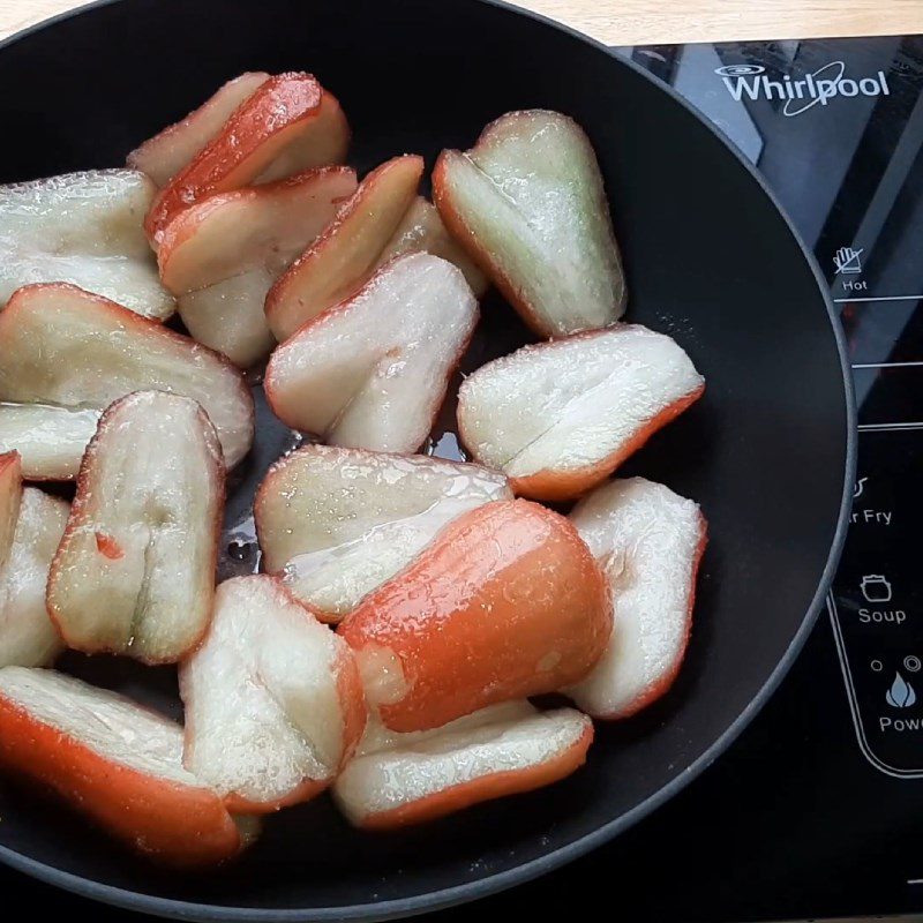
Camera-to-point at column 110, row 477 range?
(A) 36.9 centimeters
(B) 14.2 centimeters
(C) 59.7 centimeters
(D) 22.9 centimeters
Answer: A
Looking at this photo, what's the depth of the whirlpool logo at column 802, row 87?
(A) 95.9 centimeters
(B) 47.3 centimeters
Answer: B
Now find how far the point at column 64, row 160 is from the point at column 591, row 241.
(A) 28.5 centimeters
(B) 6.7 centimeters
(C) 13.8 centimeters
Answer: C
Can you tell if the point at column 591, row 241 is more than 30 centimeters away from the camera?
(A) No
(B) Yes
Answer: B
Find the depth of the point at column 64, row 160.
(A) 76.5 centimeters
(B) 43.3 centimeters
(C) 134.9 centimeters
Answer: B
